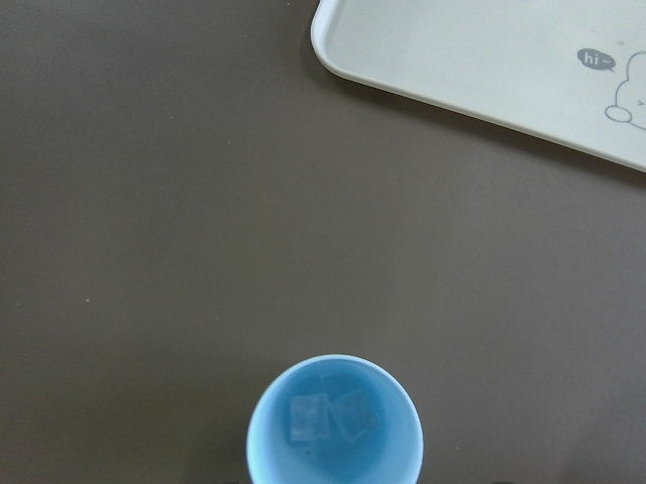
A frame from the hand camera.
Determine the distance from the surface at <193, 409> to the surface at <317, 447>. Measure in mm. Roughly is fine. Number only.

78

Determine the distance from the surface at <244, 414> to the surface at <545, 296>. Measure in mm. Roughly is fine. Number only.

204

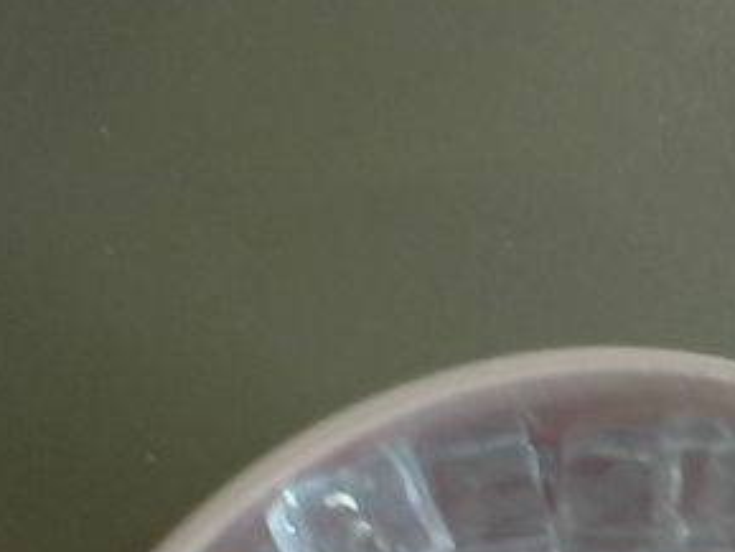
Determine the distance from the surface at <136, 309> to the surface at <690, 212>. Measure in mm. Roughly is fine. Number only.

140

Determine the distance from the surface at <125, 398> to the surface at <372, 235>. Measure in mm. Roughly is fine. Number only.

69

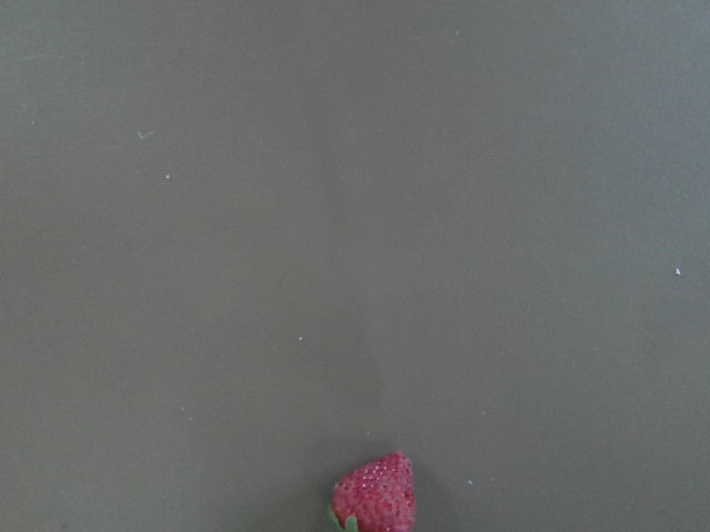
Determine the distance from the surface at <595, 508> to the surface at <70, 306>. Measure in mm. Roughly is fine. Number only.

231

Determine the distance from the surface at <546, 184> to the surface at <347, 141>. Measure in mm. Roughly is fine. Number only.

80

